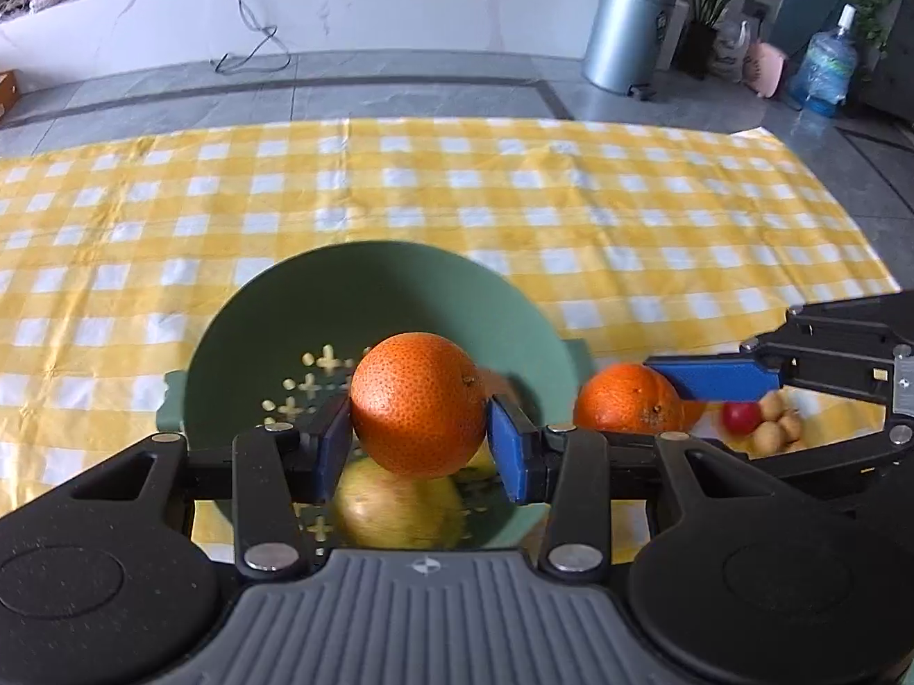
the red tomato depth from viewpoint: 31.8 cm
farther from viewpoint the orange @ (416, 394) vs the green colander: the green colander
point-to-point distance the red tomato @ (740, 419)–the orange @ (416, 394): 29.9 cm
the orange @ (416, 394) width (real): 3.9 cm
